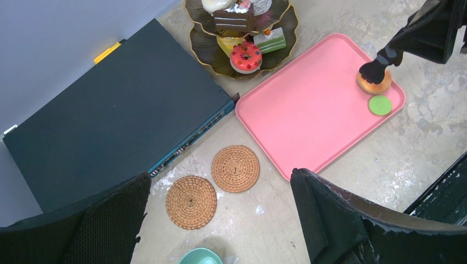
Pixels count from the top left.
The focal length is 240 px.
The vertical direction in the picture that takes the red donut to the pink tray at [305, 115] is down.
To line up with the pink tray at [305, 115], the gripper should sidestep right.
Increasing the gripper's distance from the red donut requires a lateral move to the left.
